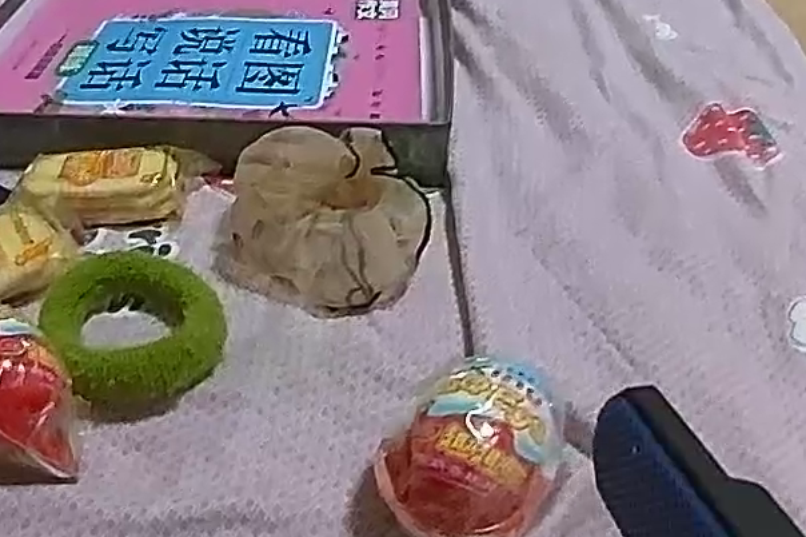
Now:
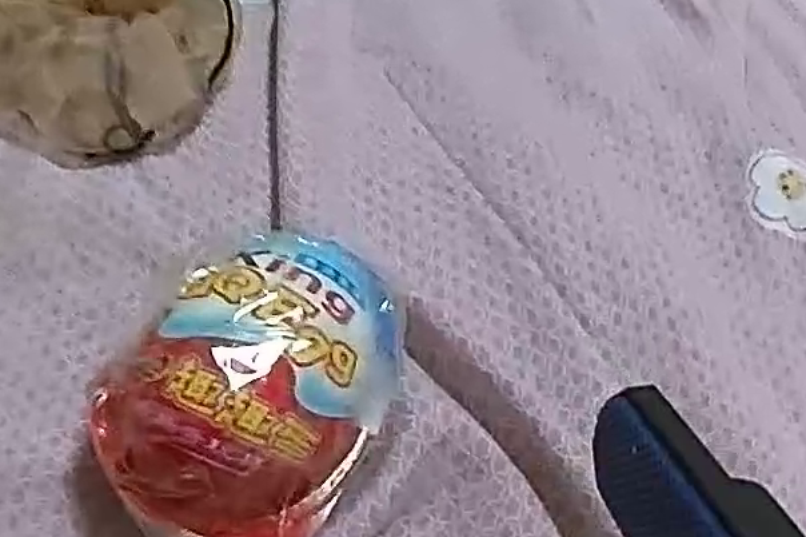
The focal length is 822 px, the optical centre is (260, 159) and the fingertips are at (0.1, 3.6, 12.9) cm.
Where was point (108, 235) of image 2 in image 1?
[355, 364]
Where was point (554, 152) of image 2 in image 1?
[654, 305]
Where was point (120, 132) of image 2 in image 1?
[358, 293]
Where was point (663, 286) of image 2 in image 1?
[730, 392]
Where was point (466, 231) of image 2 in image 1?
[595, 361]
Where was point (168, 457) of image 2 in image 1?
[437, 487]
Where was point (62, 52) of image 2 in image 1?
[310, 235]
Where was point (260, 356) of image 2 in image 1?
[494, 423]
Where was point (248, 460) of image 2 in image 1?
[488, 485]
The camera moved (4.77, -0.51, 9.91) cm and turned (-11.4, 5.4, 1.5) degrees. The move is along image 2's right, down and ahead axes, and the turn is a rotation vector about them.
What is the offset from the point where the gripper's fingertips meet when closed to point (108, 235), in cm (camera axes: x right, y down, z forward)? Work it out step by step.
In image 1: (355, 364)
Lens distortion: small
With the camera's turn undone = (355, 364) rotated by (11.4, -5.4, -1.5) degrees = (278, 194)
Disparity in x = 278 - 108 = 170 px
Pixels from centre = 278 - 260 = 18 px
Depth = (focal length * move right - pixels from centre * move ahead) / disparity = (822 * 4.77 - 18 * 9.91) / 170 = (3920.94 - 178.38) / 170 = 3742.56 / 170 = 22.0 cm
Right of the camera = (x - centre x) * depth / focal length = (108 - 260) * 22.0 / 822 = -4.1 cm
Down from the camera = (y - centre y) * depth / focal length = (235 - 159) * 22.0 / 822 = 2.0 cm
Offset = (right, down, depth) - fingertips = (-4.1, 2.0, 22.0) - (0.1, 3.6, 12.9) = (-4.2, -1.6, 9.1) cm
If I closed now, would that point be between the fingertips? no
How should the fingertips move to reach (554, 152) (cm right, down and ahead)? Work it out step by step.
In image 1: (654, 305)
Lens distortion: too large to triangulate
Estimated depth ≈ 22.9 cm
Right of the camera ≈ 8.6 cm
Down from the camera ≈ -0.2 cm
Offset = (right, down, depth) - fingertips = (8.6, -0.2, 22.9) - (0.1, 3.6, 12.9) = (8.5, -3.8, 10.0) cm
If I closed now, would that point be between the fingertips? no
